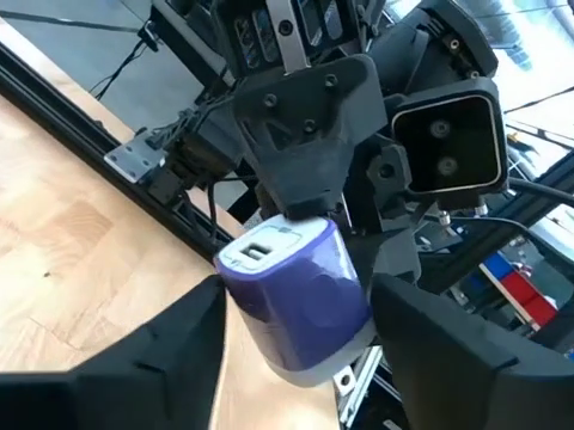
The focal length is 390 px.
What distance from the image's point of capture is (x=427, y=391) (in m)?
0.078

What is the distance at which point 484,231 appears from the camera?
1.710 feet

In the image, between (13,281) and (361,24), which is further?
(13,281)

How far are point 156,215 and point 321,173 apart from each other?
0.426 metres

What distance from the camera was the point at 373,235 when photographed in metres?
0.177

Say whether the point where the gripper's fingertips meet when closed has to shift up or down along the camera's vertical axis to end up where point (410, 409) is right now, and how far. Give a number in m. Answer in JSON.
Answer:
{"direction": "down", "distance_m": 0.022}

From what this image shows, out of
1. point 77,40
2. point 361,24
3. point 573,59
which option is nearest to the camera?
point 361,24

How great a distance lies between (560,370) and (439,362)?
0.065 ft

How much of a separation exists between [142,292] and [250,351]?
15.1 centimetres

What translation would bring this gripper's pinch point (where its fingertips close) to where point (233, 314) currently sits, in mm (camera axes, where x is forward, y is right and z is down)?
(377, -71, 106)

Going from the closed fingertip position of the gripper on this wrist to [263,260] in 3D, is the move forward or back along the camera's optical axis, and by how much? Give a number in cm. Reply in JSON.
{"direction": "back", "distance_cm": 1.8}

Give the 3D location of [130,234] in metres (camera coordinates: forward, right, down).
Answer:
(0.441, -0.183, 0.023)

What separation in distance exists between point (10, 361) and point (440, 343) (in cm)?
28.8

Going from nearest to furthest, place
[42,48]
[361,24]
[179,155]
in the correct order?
[361,24]
[179,155]
[42,48]

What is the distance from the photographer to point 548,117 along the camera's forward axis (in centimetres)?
352.7

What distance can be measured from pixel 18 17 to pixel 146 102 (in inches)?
38.18

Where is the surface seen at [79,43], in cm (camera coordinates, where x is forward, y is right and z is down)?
(284.3, -158.4, -131.0)

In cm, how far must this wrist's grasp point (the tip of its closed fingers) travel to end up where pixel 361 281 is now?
3.2

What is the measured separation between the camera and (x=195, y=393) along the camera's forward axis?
2.87 inches

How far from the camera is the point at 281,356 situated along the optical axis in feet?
0.319

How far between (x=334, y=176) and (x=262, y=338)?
4.9 centimetres

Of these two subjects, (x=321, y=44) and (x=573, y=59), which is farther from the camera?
(x=573, y=59)

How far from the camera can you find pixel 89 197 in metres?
0.429

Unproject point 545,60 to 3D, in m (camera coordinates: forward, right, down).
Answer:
(3.647, 2.334, -1.402)

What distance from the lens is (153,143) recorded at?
0.586 metres

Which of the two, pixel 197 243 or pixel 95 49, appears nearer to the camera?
pixel 197 243

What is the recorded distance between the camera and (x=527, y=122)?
141.47 inches
